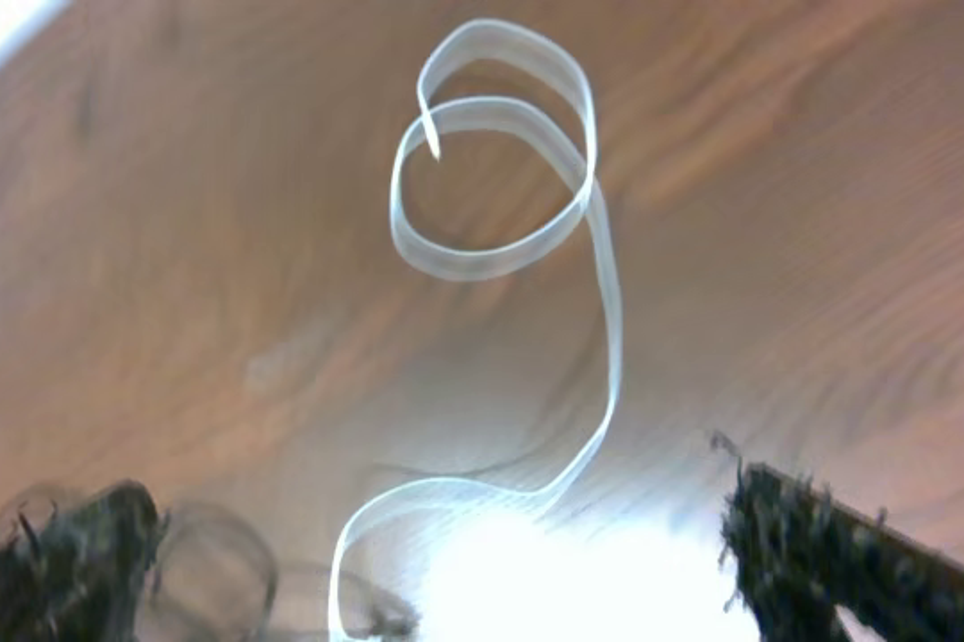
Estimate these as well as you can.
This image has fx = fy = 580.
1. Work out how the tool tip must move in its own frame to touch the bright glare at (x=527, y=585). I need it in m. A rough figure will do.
0.07 m right / 0.24 m down / 0.20 m forward
